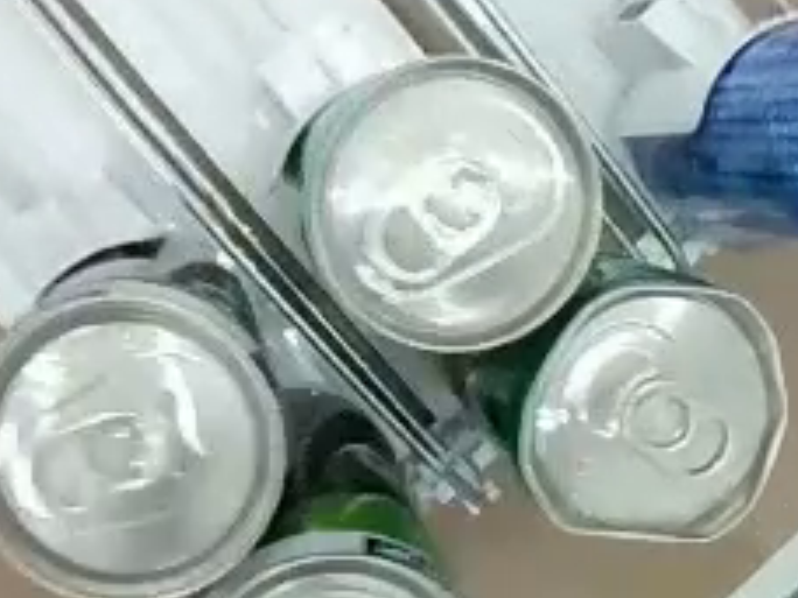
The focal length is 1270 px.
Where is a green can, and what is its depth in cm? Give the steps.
Pixel: (638, 410)
Endpoints: (534, 490), (765, 321)
Apparent size = √((765 − 534)² + (490 − 321)²) = 286 px
Actual size ≈ 5.2 cm
Distance from the camera = focal length × actual size / apparent size = 1270 × 5.2 / 286 = 23.1 cm
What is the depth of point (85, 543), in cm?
20.1
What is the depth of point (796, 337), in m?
0.383
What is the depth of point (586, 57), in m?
0.353
